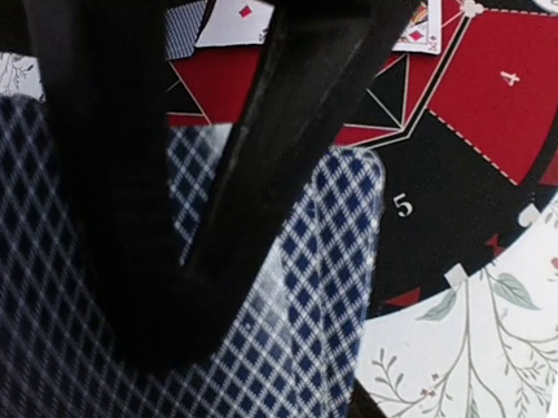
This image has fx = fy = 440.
For the log: distance between the spot at column 513, row 211 and the mat at pixel column 492, row 108?
A) 3.7 centimetres
B) 6.8 centimetres
B) 6.8 centimetres

the depth at the mat at pixel column 492, row 108?
A) 26.1 centimetres
B) 18.4 centimetres
A) 26.1 centimetres

which one closer to camera, the spot at column 468, row 56 or the spot at column 225, row 67?
A) the spot at column 225, row 67
B) the spot at column 468, row 56
B) the spot at column 468, row 56

